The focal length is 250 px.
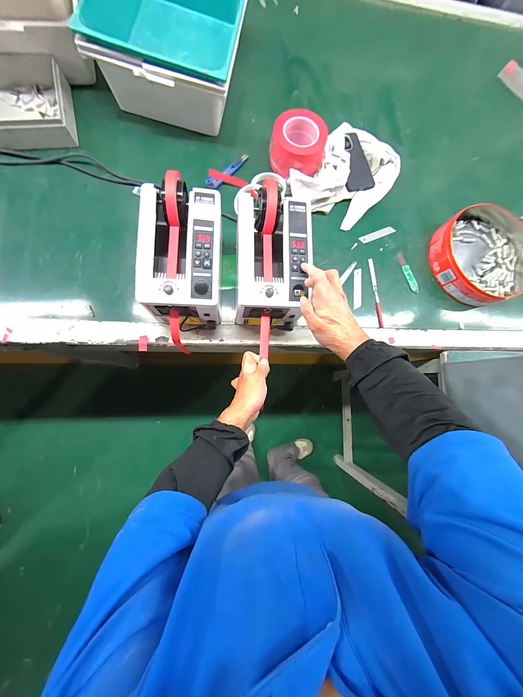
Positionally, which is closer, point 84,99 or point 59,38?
point 59,38

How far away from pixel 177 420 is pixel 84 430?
0.403 m

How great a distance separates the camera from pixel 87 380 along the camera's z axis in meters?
1.163

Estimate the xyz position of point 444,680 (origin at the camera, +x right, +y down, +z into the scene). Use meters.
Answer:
(0.110, 0.200, 0.150)

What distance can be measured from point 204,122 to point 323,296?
21.31 inches

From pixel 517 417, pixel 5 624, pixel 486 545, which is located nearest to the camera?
pixel 486 545

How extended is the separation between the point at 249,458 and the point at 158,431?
49.9 centimetres

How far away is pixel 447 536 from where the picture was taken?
0.223 metres

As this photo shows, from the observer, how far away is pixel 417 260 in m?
0.632

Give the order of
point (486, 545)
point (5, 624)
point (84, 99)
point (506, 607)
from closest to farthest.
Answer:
point (506, 607) → point (486, 545) → point (84, 99) → point (5, 624)

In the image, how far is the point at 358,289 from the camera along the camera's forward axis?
2.012ft

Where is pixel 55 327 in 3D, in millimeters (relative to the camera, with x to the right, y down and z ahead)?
(-413, -42, 498)

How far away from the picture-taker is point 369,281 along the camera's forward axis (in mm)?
614

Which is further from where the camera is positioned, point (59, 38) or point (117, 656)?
point (59, 38)

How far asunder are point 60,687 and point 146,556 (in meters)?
0.093

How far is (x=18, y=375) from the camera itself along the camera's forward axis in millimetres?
1131

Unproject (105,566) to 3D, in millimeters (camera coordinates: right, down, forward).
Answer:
(-160, 224, 255)

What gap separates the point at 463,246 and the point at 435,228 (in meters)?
0.084

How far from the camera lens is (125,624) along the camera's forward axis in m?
0.199

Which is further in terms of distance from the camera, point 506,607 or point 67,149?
point 67,149

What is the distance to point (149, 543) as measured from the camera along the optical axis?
10.59 inches

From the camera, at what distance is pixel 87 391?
116.1 cm

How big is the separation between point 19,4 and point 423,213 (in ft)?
3.119
